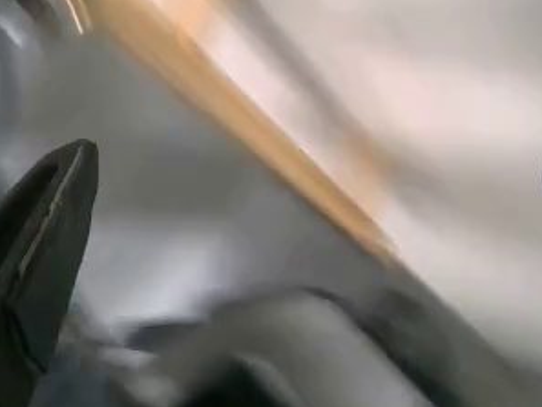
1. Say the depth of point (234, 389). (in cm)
Somewhere near 62.0 centimetres.
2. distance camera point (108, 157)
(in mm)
Point (108, 157) sits about 853 millimetres away.
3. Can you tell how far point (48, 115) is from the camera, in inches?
It's 30.4 inches away.
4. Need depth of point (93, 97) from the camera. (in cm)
It's about 79.5 centimetres away.
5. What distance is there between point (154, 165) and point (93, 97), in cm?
15.0 centimetres or so.
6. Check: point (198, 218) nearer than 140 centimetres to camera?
Yes
